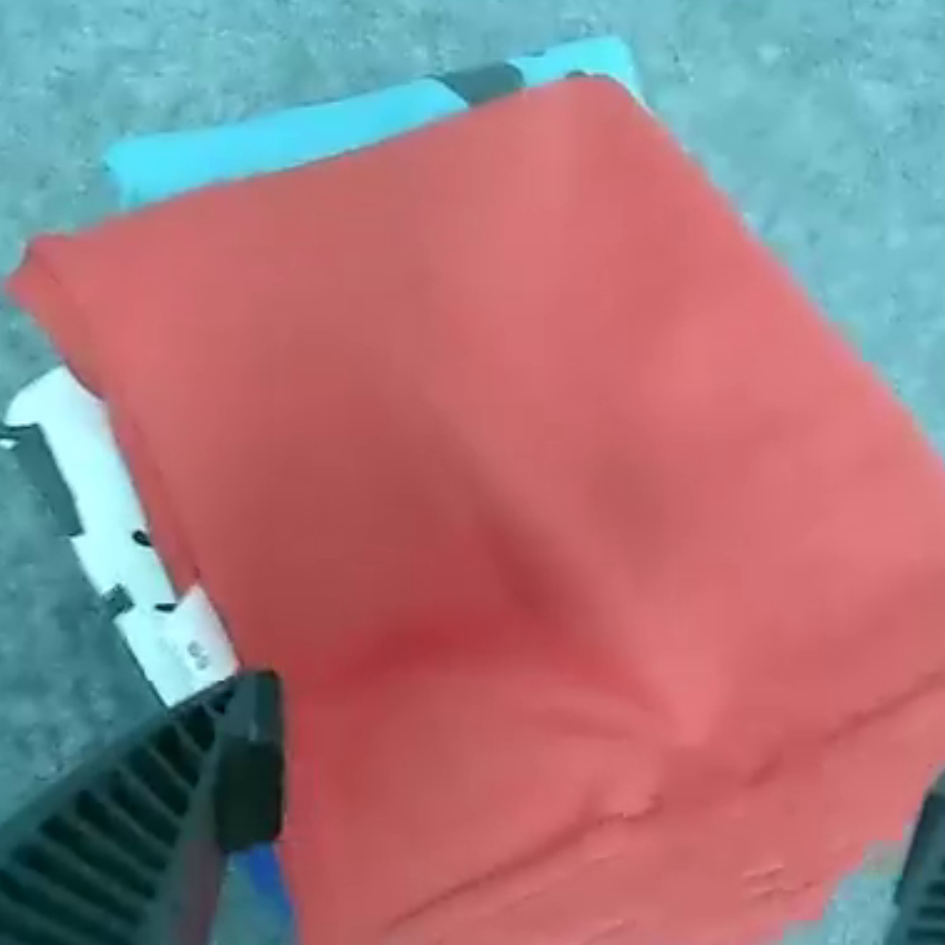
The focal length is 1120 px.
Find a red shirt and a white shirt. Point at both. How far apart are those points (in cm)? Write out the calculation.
Red shirt: pixel (544, 474), depth ≈ 20.9 cm
White shirt: pixel (100, 534), depth ≈ 21.3 cm
Difference in the image plane ≈ 8.4 cm
Depth difference = 21.3 − 20.9 = 0.4 cm
Distance = √(difference in the image plane² + depth difference²) = √(8.4² + 0.4²) = 8.4 cm
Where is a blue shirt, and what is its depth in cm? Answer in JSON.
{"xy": [273, 148], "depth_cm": 26.7}
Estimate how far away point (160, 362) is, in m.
0.196
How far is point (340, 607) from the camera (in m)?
0.195
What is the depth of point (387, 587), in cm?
19.8
